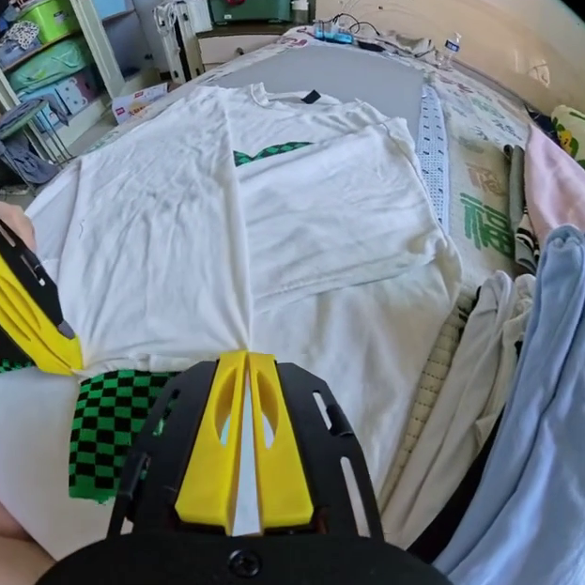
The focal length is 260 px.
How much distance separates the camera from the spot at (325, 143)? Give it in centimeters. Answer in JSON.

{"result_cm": 38.2}

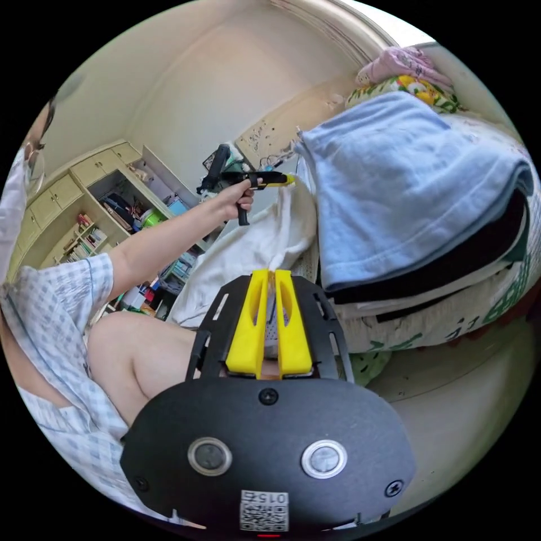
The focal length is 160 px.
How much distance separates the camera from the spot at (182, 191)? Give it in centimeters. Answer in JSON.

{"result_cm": 258.3}

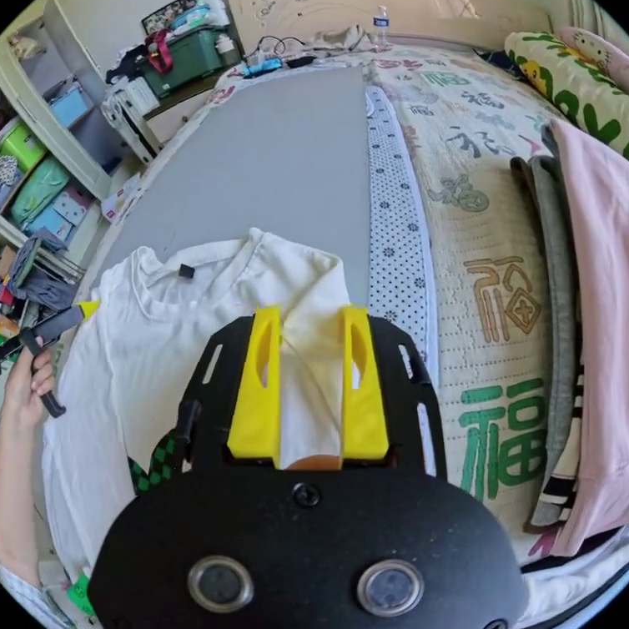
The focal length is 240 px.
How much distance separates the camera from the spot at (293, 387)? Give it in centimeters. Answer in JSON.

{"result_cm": 18.1}

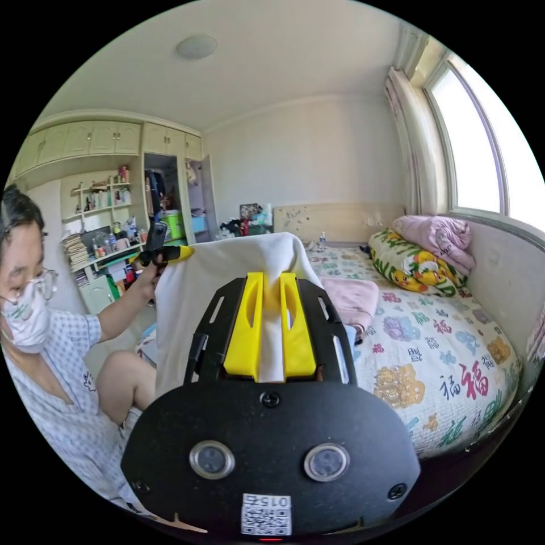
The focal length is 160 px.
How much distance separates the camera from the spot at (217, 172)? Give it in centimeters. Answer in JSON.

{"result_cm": 272.3}

